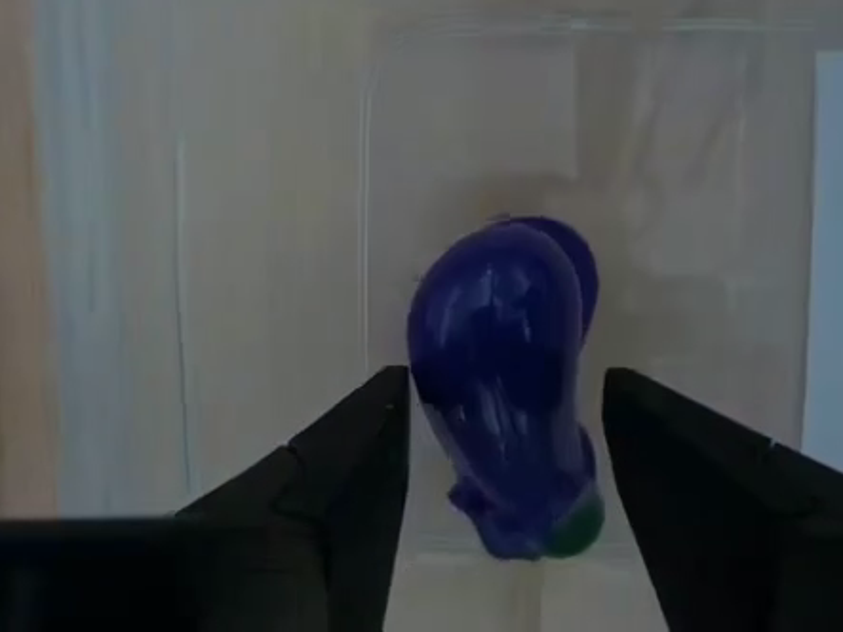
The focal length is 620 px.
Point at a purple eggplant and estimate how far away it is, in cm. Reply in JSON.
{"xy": [505, 358], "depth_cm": 10.1}
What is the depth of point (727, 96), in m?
0.128
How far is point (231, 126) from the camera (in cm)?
13.5
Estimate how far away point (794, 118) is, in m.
0.128
